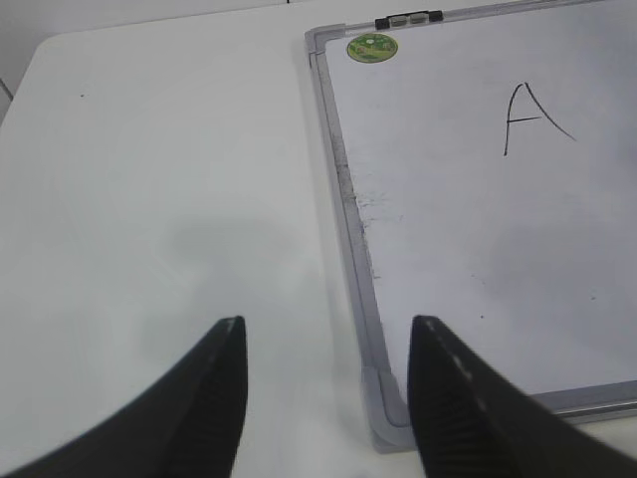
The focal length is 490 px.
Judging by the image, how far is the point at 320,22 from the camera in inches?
23.08

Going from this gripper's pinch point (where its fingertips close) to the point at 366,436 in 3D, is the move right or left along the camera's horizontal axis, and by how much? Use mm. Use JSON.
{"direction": "right", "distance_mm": 27}

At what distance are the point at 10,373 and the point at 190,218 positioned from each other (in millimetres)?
169

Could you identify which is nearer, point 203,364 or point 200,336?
point 203,364

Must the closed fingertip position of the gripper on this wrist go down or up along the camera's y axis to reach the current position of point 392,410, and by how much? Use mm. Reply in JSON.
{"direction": "down", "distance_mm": 81}

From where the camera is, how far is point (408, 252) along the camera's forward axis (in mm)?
368

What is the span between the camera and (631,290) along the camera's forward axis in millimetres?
334

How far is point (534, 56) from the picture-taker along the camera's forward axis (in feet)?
1.633

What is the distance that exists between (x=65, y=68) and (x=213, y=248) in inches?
13.32

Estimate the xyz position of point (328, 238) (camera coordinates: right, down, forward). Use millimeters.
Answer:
(8, 13, 392)

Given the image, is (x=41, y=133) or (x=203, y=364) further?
(x=41, y=133)

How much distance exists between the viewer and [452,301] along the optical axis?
0.340 m

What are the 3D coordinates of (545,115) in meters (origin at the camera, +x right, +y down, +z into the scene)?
(0.206, -0.098, 0.446)

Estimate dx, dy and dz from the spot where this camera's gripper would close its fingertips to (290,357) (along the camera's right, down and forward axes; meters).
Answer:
(-0.022, 0.060, 0.214)

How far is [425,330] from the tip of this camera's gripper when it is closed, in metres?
0.027

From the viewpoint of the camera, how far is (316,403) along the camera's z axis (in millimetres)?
314

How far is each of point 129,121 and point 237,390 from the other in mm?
454

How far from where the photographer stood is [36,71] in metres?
0.574

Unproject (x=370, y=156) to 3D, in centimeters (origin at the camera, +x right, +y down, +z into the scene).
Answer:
(4.6, -5.8, 43.3)

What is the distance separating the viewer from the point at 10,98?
608 millimetres

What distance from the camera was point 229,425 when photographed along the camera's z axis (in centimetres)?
10.2

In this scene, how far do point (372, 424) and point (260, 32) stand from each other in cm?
46.4

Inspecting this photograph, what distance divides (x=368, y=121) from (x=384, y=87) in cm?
5.3

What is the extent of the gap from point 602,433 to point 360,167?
0.255m

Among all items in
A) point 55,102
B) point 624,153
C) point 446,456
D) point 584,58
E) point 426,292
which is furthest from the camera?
point 55,102

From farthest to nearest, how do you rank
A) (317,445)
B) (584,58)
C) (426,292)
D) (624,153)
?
1. (584,58)
2. (624,153)
3. (426,292)
4. (317,445)

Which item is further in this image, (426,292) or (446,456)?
(426,292)
